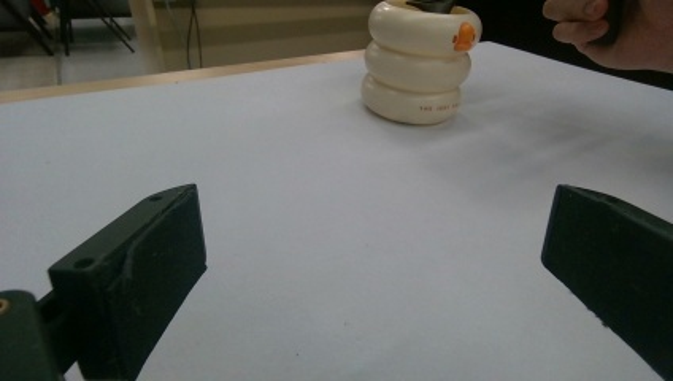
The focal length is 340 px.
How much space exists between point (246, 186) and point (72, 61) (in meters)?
2.986

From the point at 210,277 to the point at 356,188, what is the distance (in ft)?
0.375

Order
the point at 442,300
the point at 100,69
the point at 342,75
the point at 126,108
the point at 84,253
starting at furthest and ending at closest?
the point at 100,69 > the point at 342,75 > the point at 126,108 > the point at 442,300 > the point at 84,253

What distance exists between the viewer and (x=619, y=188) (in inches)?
10.53

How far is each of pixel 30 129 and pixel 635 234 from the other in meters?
0.371

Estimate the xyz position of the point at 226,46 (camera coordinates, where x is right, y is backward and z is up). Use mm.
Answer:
(-460, -1448, 605)

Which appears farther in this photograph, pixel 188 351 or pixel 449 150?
pixel 449 150

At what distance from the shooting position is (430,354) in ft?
0.485

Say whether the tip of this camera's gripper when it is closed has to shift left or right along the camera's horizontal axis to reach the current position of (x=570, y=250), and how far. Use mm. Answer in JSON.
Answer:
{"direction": "right", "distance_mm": 47}

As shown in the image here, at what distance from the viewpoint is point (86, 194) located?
215 millimetres

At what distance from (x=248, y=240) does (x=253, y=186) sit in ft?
0.169

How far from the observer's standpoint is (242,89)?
0.378 metres

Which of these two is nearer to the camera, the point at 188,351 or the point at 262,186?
the point at 188,351

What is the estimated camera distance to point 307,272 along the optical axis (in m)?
0.180

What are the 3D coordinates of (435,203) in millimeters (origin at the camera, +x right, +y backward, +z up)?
(69, -235, -10)

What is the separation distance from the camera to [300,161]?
0.875 feet

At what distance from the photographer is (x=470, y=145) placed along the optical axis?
0.308 m

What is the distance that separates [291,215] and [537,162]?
21.7 centimetres

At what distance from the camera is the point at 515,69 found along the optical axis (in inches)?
20.51

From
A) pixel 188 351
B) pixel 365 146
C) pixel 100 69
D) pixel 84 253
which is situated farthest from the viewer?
pixel 100 69

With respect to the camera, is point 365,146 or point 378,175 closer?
point 378,175

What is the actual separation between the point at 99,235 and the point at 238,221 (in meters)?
0.141

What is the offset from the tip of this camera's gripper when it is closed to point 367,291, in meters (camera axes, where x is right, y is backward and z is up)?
(0.006, -0.060, -0.044)

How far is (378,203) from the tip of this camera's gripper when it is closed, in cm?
11.9

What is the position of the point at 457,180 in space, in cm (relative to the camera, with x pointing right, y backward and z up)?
(9.3, -26.0, 0.7)

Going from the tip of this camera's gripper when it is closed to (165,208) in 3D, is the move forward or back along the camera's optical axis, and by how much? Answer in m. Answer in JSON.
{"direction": "back", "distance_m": 0.034}

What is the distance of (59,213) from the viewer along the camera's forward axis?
20.0cm
